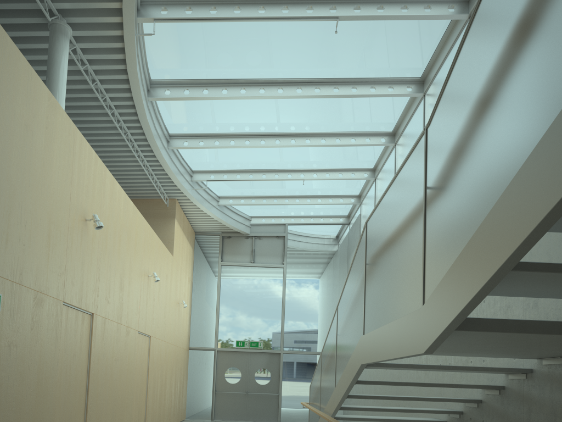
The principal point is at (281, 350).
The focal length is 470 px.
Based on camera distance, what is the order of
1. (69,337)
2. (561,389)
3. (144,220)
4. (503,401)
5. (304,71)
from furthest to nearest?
(144,220) > (304,71) > (69,337) > (503,401) > (561,389)

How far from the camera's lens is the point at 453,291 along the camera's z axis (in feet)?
6.72

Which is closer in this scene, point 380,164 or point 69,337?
point 69,337

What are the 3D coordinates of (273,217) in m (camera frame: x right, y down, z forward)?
(-0.23, -4.10, 14.33)

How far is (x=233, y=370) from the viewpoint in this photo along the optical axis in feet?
46.2

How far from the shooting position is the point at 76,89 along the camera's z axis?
22.4ft

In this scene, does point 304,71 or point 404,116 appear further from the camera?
point 404,116

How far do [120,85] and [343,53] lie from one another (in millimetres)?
3269

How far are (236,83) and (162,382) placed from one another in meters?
6.16

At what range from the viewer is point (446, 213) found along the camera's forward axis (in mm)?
2217

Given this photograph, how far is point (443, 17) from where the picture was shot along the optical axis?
19.4 ft

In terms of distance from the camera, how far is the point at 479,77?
6.26 ft

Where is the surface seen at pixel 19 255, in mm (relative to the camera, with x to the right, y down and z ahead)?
(-2425, -880, 4324)

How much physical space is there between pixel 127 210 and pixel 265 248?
7.20 meters

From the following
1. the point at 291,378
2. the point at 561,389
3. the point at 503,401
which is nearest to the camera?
the point at 561,389

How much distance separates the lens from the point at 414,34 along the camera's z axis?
21.4 feet

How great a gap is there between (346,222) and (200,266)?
15.4 feet

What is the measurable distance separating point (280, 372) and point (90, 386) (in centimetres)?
821

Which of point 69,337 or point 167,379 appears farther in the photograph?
point 167,379

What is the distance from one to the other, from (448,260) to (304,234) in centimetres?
1258

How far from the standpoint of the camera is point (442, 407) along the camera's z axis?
6.24 m

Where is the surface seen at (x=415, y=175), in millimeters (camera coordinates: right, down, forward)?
(786, -1024, 2721)

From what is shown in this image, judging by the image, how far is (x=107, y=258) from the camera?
666cm
